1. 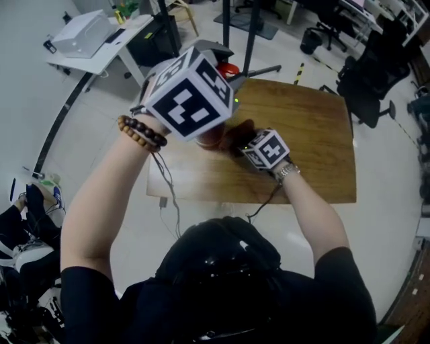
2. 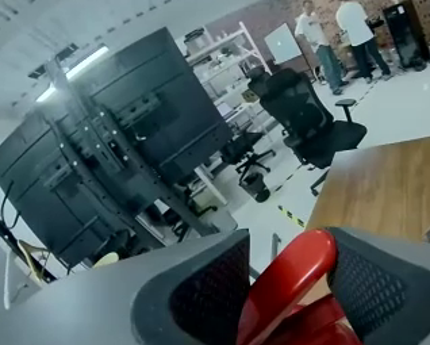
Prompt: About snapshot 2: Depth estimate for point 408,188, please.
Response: 0.45 metres.

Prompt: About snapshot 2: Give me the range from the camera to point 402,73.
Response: 1.97 metres.

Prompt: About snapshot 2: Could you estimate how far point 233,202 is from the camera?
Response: 2.65 metres.

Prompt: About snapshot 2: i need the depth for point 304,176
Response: 2.05 metres.

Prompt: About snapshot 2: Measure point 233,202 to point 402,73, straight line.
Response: 3.22 metres.

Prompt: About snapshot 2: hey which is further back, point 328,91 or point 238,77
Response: Point 238,77.

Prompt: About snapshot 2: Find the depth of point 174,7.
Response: 3.02 metres.

